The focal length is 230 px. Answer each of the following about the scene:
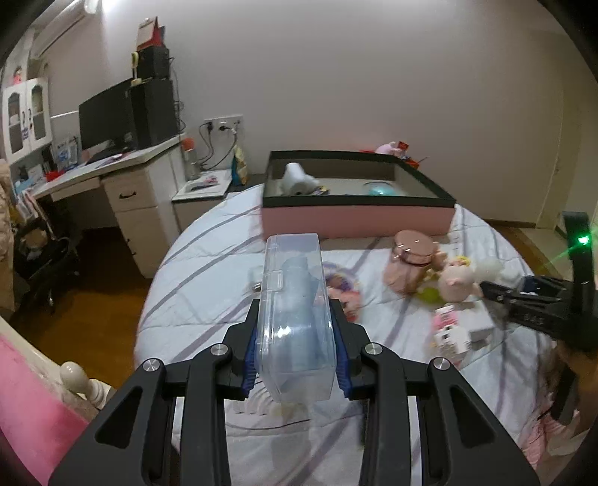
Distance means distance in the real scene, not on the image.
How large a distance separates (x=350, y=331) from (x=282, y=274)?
0.146ft

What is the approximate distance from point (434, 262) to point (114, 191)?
1240 millimetres

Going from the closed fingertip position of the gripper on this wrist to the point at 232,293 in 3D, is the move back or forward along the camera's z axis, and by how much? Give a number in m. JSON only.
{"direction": "forward", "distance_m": 0.085}

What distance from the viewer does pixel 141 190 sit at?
0.875 m

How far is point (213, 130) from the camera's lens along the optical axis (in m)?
1.221

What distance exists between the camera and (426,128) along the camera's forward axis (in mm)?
1243

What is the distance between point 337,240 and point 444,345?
18.8cm

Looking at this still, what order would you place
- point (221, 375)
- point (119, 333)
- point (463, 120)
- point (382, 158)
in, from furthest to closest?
point (463, 120)
point (119, 333)
point (382, 158)
point (221, 375)

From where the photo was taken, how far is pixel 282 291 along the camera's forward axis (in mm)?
106

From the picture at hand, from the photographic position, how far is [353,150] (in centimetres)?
135.2

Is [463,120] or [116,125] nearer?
[116,125]

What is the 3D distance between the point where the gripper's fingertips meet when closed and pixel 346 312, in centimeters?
7.0

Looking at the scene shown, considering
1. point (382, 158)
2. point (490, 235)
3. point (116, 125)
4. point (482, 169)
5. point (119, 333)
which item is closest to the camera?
point (490, 235)

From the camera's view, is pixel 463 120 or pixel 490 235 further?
pixel 463 120

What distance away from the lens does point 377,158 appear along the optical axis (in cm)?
45.6

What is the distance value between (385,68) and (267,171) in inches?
51.69

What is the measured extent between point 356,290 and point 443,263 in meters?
0.097

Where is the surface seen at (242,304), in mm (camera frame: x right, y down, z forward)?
(-47, 54, 205)

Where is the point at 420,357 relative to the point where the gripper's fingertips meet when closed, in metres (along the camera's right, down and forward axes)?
(0.105, 0.057, 0.022)

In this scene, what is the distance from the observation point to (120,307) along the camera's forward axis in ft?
3.358

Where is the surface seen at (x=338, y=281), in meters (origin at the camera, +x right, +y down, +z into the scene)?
(0.040, 0.031, 0.198)

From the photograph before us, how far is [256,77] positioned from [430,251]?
52.91 inches

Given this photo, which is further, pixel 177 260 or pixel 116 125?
pixel 116 125

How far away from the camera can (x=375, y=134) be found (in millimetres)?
1286

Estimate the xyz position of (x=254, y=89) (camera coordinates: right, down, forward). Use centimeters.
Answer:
(-22.6, -90.9, 110.1)

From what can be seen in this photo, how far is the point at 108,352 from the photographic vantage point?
78.5 centimetres

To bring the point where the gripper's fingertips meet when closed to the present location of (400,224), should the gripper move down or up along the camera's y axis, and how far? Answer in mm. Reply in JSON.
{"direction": "up", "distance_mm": 65}
